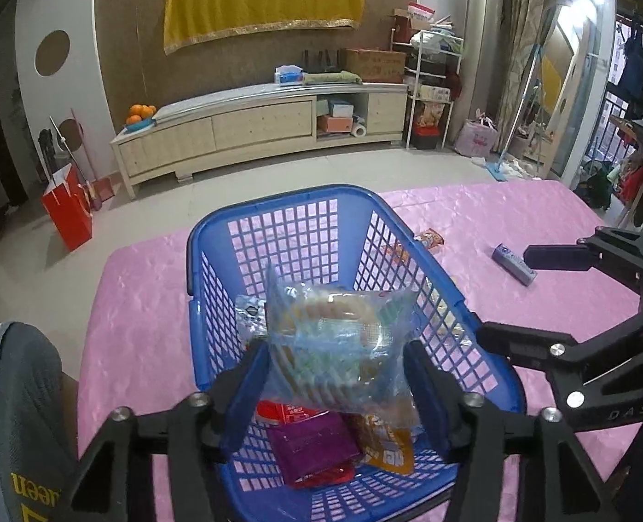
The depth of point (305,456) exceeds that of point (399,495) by 0.093 m.
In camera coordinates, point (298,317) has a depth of 0.115 m.
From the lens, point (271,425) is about 0.212 m away.
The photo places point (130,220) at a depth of 1.213 m.
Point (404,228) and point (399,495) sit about 0.197 m from each other.
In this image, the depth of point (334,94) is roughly 1.438 m.
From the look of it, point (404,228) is 0.231 m from the camera.
